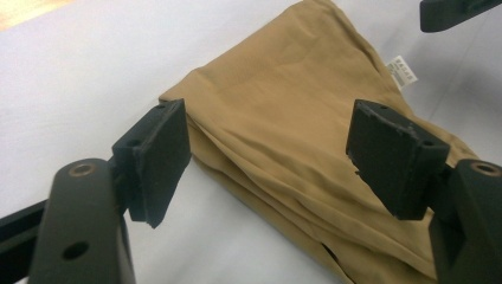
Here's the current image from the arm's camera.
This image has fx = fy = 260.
Operator: What would a ruler say the white label is, lengthwise?
Robot: 27 millimeters
Operator: What depth does the camera see the white label at?
Robot: 214 millimeters
